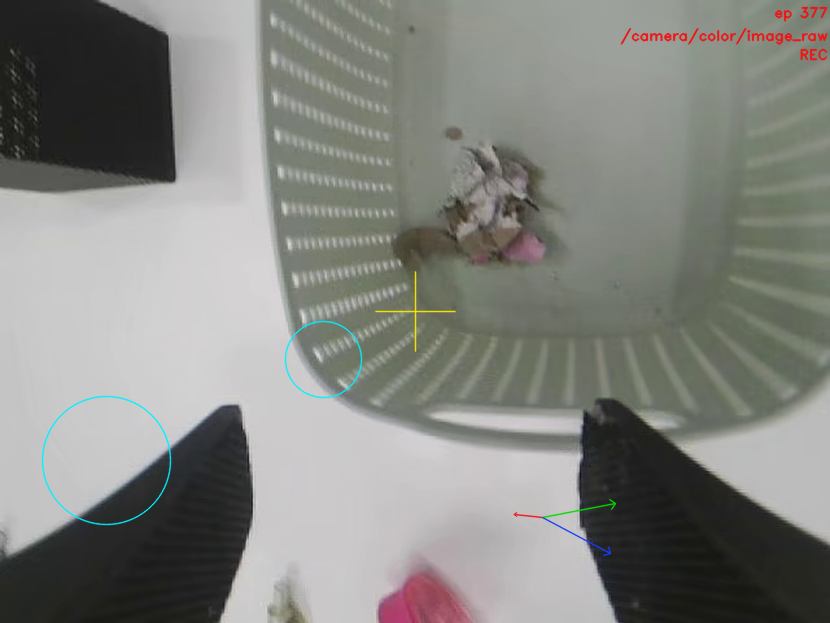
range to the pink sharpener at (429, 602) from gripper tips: 17.0 centimetres
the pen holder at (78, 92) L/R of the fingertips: Left
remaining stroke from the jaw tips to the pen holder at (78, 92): 15.3 centimetres
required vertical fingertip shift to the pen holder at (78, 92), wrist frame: 4.0 centimetres up
